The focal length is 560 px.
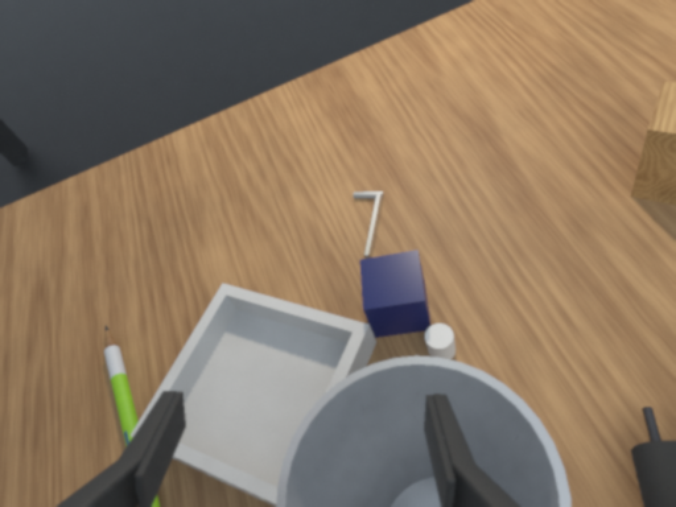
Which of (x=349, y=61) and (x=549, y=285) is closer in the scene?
(x=549, y=285)

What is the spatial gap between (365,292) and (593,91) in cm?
22.2

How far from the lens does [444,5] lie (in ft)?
6.831

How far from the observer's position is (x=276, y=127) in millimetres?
438

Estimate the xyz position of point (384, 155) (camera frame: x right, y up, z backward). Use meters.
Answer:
(0.033, 0.069, -0.391)

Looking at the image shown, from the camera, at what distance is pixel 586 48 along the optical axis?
403 mm

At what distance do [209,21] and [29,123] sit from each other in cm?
87.1

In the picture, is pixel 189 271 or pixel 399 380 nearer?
pixel 399 380

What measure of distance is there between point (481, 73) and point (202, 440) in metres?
0.317

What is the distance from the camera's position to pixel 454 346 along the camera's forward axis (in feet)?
0.947

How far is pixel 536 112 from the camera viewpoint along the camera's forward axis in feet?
1.241

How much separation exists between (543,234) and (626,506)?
0.479 ft

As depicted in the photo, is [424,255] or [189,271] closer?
[424,255]

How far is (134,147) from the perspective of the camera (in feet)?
6.715

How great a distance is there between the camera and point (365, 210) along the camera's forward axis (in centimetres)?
36.5

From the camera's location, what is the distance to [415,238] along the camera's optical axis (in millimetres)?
342

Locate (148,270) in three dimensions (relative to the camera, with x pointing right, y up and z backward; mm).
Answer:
(-130, -11, -382)

